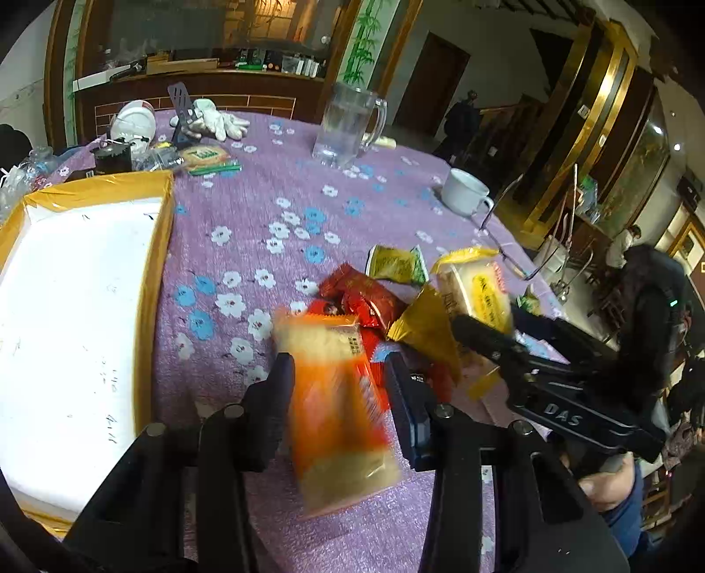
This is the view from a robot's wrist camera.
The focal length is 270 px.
Could you figure out which of the spot at pixel (554, 363) and the purple flowered tablecloth seen at (264, 185) is farther away? Write "none" for anything that's not in the picture. I'd go with the purple flowered tablecloth seen at (264, 185).
Work out how far the spot at pixel (370, 314) is from the camera's viewpoint. The spot at pixel (370, 314) sits about 21.0 cm away.
Locate a gold packet and estimate the distance from the camera (centimeters). Write "none" for anything that's not in the picture. (422, 326), 21.7 cm
what is distance between the biscuit packet seen at (476, 286) and the spot at pixel (515, 152)
Write "none" for anything that's not in the picture. Best guess: 343.9 cm.
Do you have the green packet in sight? Yes or no? yes
